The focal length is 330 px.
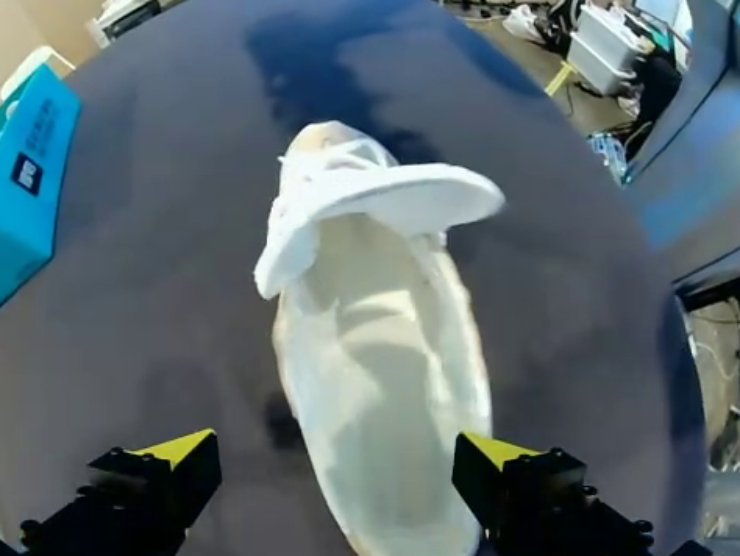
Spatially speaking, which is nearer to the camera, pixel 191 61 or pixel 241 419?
pixel 241 419

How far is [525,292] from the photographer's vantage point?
9.49 inches

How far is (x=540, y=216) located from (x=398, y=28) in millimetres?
330

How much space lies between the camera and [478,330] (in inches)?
9.14

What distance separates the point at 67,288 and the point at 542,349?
0.46 meters

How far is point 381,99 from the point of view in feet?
1.02

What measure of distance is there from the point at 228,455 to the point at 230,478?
0.02 metres

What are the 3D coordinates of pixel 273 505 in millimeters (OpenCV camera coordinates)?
(-66, 163, 189)

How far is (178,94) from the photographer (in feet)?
1.10

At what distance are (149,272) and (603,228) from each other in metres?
0.43

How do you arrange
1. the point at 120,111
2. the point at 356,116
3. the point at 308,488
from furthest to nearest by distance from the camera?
the point at 120,111 → the point at 356,116 → the point at 308,488

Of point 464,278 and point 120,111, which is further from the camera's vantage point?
point 120,111

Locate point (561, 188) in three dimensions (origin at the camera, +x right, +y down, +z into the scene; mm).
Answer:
(186, -90, 275)

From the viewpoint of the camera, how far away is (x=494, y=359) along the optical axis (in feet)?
0.74

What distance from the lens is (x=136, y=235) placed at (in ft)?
0.87

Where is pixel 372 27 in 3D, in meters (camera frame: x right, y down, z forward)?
(0.013, -0.357, 0.370)

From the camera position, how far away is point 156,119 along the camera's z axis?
1.058ft

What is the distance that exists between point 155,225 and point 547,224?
1.185 feet

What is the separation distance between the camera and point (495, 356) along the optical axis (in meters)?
0.23

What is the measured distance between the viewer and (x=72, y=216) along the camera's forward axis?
28.0cm

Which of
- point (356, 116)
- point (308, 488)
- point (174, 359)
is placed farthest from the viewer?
point (356, 116)

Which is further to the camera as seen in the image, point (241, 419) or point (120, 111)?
point (120, 111)

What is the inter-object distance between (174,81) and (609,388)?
61.9cm
